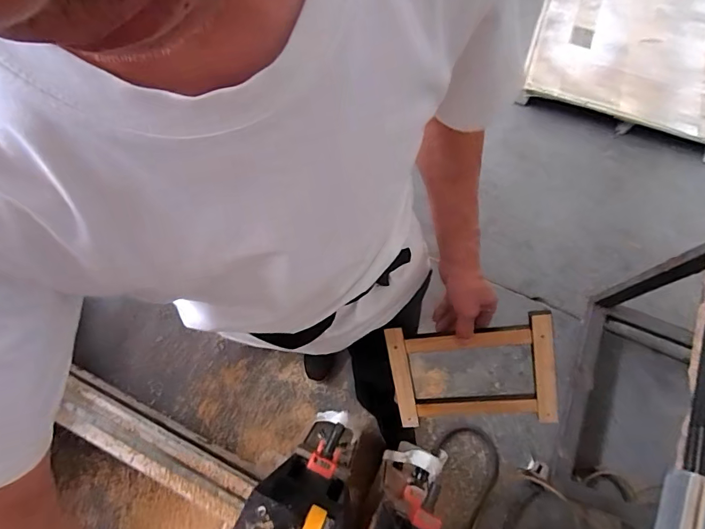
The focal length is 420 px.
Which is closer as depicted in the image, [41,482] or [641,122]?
[41,482]

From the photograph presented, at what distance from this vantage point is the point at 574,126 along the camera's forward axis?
79.12 inches

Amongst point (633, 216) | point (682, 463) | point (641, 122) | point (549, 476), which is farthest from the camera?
point (641, 122)

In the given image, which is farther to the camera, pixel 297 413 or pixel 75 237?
pixel 297 413

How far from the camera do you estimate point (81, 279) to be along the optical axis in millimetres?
251

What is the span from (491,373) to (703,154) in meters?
1.56

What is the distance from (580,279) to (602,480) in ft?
2.29

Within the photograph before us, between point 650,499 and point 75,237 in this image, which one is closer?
point 75,237

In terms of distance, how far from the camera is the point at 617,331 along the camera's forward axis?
1.62 metres

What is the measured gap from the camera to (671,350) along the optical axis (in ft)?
4.89

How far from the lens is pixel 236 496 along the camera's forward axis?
1.06 m

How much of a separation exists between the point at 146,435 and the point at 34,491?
930 mm

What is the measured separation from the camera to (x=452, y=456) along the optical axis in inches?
55.24

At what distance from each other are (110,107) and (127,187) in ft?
0.14

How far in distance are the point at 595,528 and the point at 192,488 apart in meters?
1.25

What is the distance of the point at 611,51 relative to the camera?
2156 mm

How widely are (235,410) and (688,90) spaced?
8.286ft

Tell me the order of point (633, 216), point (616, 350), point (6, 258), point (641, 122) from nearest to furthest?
point (6, 258)
point (616, 350)
point (633, 216)
point (641, 122)

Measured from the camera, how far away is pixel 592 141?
1963 millimetres

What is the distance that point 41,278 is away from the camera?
23.7 centimetres

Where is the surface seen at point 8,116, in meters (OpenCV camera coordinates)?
(-0.140, -0.060, 0.172)

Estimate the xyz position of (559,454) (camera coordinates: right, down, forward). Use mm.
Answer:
(641, 589, 1308)

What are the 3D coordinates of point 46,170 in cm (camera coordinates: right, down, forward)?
(-13.6, -4.2, 18.7)
